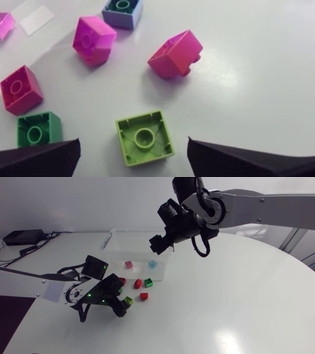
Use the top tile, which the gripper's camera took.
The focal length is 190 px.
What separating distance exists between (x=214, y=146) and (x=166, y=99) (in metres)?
0.069

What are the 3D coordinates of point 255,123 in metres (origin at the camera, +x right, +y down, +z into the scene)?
(0.086, 0.029, 0.148)

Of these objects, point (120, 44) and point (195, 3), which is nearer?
point (120, 44)

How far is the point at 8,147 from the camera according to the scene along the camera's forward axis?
0.412 ft

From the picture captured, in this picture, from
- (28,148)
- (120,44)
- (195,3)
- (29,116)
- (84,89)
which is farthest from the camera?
(195,3)

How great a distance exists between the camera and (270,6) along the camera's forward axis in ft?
0.733

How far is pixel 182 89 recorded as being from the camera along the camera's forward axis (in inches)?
6.22

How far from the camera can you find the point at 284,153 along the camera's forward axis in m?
0.136

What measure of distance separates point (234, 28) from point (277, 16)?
3.60 inches

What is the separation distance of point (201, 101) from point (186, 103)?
0.013 metres

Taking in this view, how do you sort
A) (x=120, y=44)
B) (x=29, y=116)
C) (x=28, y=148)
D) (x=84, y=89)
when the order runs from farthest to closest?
(x=120, y=44), (x=84, y=89), (x=29, y=116), (x=28, y=148)

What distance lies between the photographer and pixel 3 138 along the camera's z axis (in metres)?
0.128

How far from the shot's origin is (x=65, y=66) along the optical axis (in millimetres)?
163

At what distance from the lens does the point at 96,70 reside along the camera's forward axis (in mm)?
162

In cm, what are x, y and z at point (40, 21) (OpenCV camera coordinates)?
(-13.9, -8.4, 19.0)

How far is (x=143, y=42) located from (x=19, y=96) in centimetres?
12.4

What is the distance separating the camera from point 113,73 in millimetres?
161

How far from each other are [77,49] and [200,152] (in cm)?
13.2

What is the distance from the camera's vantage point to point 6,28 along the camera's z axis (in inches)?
6.62

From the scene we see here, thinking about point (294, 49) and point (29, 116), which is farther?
point (294, 49)

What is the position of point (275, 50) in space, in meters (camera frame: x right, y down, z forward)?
(0.136, -0.043, 0.185)

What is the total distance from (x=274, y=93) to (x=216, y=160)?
0.121 meters

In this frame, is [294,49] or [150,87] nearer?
[150,87]
